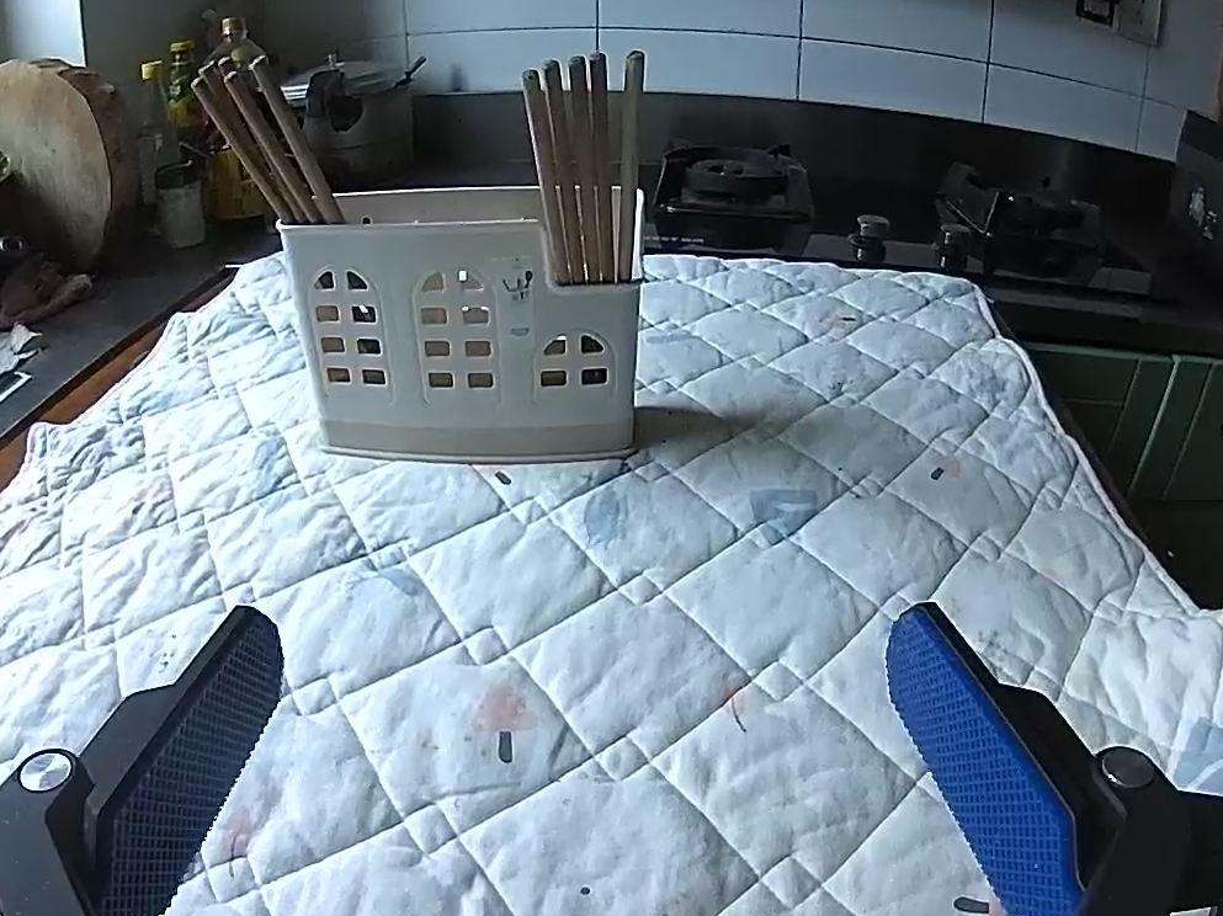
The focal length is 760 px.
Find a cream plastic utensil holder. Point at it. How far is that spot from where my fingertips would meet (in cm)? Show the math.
Where the fingertips would meet: at (583, 610), depth: about 12.9 cm
Cream plastic utensil holder: at (441, 337), depth: about 39.7 cm
Ahead = object depth - fingertip depth = 39.7 - 12.9 = 26.8 cm
Right of the fingertips: about -7.3 cm
Down from the fingertips: about -7.0 cm
Straight-line distance = sqrt(ahead^2 + right^2 + down^2) = sqrt(26.8^2 + (-7.3)^2 + (-7.0)^2) = 28.6 cm
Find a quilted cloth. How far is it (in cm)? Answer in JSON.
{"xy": [584, 848], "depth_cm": 22.7}
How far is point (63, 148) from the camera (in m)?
0.71
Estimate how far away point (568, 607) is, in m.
0.33
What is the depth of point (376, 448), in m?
0.44
